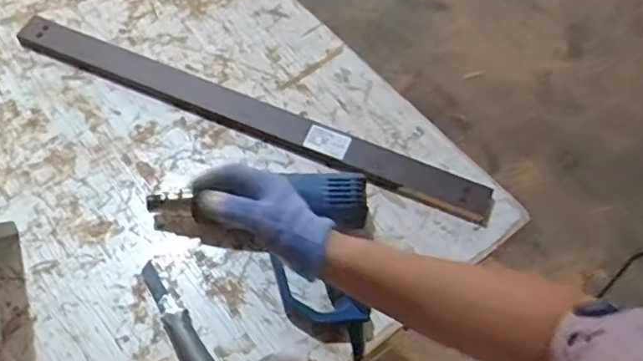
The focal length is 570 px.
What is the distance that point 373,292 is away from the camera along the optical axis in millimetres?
497

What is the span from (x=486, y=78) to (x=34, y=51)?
4.791 feet

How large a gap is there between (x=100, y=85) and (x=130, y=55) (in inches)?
2.62

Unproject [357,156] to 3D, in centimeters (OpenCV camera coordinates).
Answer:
(4.9, -3.3, 82.6)

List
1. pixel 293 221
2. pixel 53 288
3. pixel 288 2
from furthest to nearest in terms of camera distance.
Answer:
pixel 288 2 → pixel 53 288 → pixel 293 221

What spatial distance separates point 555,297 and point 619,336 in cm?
10.0

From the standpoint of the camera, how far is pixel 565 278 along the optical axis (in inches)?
64.90

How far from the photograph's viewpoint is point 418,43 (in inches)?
75.91

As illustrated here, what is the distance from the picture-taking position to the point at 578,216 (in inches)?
62.67

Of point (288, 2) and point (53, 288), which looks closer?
point (53, 288)

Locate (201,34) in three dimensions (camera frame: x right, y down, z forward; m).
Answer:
(-0.196, -0.235, 0.935)

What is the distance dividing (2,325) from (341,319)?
1.368 ft

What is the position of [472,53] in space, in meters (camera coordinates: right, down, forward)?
(0.489, -0.413, 1.948)

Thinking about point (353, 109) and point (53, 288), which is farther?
point (353, 109)

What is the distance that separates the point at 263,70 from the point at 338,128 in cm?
15.4

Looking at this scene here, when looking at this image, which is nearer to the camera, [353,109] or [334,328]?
[334,328]

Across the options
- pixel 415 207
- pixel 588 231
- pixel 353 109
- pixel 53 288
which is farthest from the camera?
pixel 588 231

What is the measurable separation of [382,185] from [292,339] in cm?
25.4

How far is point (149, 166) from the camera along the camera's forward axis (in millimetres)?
805

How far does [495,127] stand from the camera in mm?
1832

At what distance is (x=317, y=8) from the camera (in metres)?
1.925

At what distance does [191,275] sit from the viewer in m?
0.728

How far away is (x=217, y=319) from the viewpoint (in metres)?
0.704
